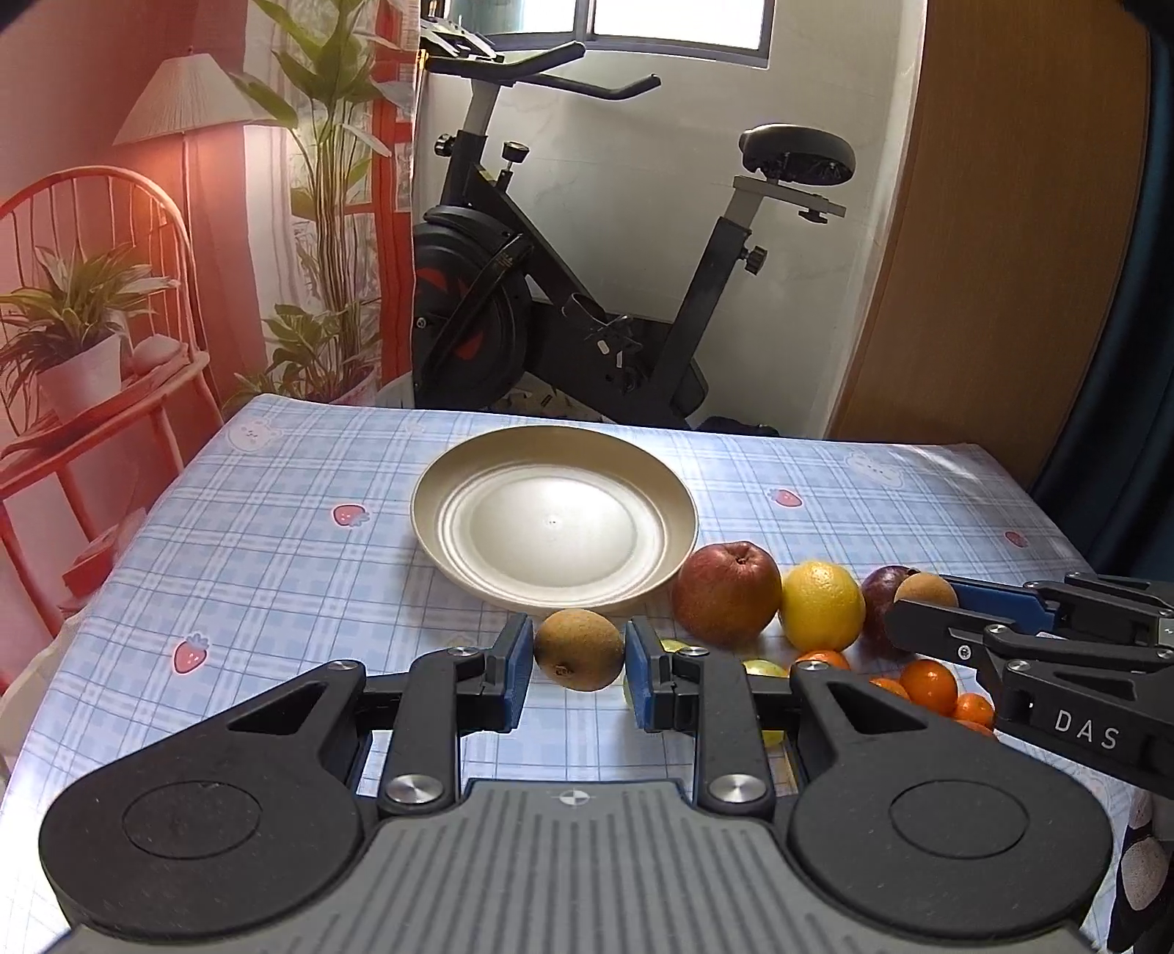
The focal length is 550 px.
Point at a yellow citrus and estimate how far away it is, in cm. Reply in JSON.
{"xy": [822, 606], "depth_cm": 28.5}
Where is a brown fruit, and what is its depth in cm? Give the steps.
Position in the image: (580, 648)
Edges: (579, 609), (579, 691)
Size in pixels = 691 − 609 = 82 px
Physical size ≈ 2.4 cm
Depth = focal length × physical size / size in pixels = 550 × 2.4 / 82 = 16.1 cm
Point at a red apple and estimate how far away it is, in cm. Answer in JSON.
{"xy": [727, 593], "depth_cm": 29.0}
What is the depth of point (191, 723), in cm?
23.1
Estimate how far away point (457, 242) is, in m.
1.08
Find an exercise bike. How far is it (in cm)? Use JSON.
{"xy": [582, 299], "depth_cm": 90.4}
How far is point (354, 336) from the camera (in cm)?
98.6
